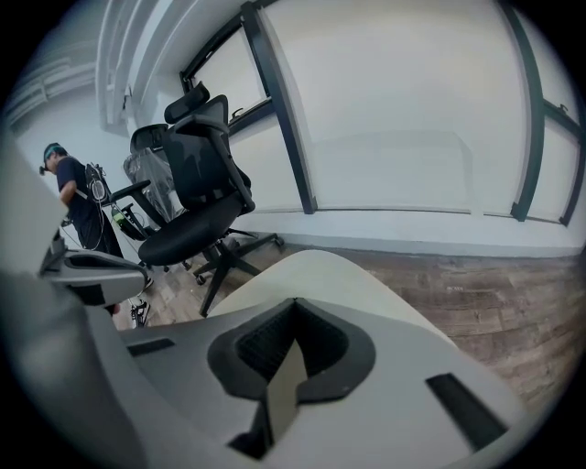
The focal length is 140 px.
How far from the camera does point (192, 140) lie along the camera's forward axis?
0.618m

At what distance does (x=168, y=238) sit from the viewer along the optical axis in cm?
38.6

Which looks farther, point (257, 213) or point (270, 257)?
point (257, 213)

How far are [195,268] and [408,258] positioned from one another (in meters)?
1.489

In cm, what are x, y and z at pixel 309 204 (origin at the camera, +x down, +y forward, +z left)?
(-20.0, 102.1, -11.6)

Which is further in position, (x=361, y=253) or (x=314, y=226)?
(x=314, y=226)

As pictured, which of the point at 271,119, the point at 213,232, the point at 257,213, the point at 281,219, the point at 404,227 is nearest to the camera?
the point at 213,232

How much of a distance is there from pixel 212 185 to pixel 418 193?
1.256 meters

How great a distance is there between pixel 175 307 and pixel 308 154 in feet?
4.633

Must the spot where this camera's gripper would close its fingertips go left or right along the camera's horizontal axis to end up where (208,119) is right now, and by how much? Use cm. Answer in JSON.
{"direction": "left", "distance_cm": 24.2}

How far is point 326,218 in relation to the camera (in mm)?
948

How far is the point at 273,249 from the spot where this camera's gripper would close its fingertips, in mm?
880

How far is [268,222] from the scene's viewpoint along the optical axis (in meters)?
1.148

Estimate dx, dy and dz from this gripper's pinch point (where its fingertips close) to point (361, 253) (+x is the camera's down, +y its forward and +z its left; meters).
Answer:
(0.067, 0.604, -0.378)

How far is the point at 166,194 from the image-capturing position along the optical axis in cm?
79.9

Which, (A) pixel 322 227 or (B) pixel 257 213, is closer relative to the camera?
(A) pixel 322 227

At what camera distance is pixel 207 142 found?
2.023ft

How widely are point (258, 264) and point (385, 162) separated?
3.381 ft

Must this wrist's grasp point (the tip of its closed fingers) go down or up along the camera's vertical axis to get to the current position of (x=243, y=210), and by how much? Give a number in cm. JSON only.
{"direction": "up", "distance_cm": 14.6}

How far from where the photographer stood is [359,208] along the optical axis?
0.929 meters

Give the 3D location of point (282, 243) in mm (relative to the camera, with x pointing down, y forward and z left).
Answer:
(82, 954, 77)

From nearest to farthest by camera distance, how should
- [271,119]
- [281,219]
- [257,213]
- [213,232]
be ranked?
[213,232] → [271,119] → [281,219] → [257,213]

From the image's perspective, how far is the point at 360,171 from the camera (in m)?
0.798

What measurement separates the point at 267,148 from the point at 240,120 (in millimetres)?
324

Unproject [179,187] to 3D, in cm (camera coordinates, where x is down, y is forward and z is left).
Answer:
(-28.1, 71.3, 73.1)

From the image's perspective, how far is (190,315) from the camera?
631mm

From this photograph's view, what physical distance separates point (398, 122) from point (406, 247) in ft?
2.244
